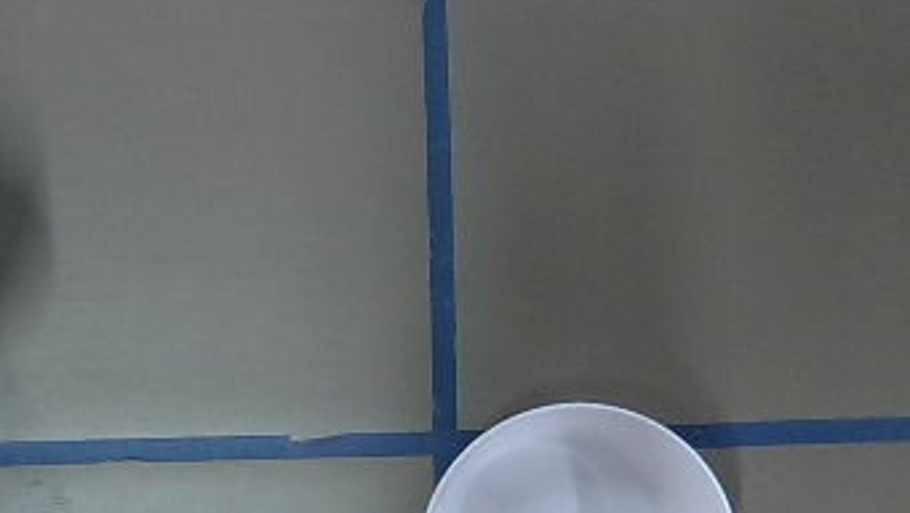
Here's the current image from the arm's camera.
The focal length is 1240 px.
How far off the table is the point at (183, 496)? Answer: 0.0 centimetres
